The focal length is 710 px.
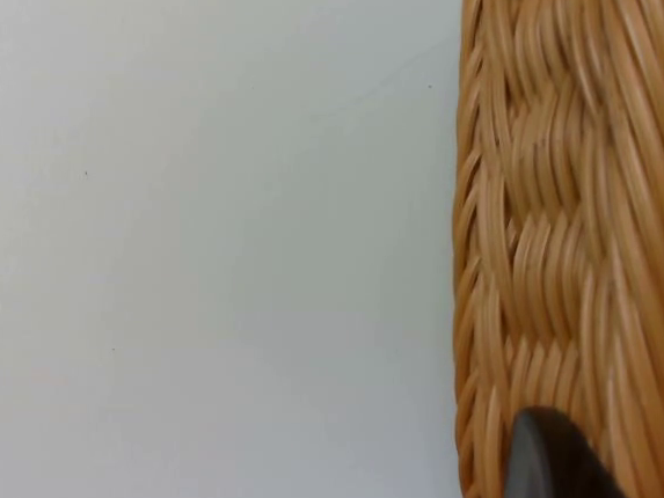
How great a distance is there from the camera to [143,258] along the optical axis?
0.901ft

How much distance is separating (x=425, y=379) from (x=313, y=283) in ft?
0.221

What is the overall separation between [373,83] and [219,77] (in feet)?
0.234

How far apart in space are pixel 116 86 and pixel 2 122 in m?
0.044

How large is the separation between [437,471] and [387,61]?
0.609ft

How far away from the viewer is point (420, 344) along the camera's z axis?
1.037ft

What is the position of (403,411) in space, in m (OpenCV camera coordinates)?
(0.031, 0.071, 0.309)

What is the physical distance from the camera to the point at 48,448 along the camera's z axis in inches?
10.00

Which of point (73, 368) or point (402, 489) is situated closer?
point (73, 368)

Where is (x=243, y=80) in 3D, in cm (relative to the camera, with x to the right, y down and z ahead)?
(-3.7, -7.1, 30.0)

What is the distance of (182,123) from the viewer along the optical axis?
0.287 metres

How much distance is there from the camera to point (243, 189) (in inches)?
11.56

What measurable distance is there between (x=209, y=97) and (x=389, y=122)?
0.273ft

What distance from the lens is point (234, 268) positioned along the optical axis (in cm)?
28.8

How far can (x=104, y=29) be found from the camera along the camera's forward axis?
28.0 cm

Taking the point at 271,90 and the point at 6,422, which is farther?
the point at 271,90

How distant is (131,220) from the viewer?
0.902 ft

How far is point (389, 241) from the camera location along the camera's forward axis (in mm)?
317

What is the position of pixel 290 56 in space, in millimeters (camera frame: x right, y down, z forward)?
(-18, -84, 309)

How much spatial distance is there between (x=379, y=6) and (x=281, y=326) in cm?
15.5
